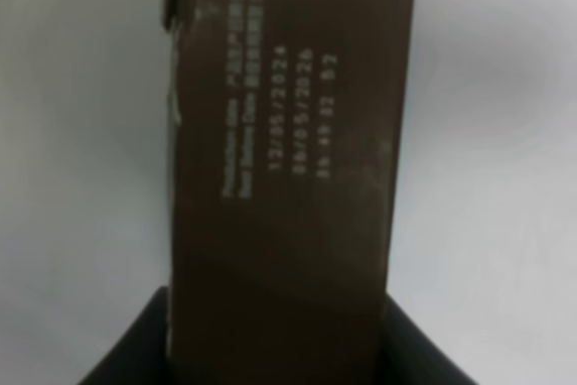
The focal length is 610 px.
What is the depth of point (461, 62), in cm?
14.9
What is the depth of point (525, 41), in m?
0.146
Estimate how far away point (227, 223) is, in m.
0.086
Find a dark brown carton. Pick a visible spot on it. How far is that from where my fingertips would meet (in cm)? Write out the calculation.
Where the fingertips would meet: at (269, 328), depth ≈ 12.0 cm
Dark brown carton: at (291, 23), depth ≈ 8.3 cm
Ahead = object depth - fingertip depth = 8.3 - 12.0 = -3.7 cm
Right of the fingertips ≈ 0.2 cm
Down from the fingertips ≈ -5.0 cm
Straight-line distance = sqrt(ahead^2 + right^2 + down^2) = sqrt((-3.7)^2 + 0.2^2 + (-5.0)^2) = 6.2 cm
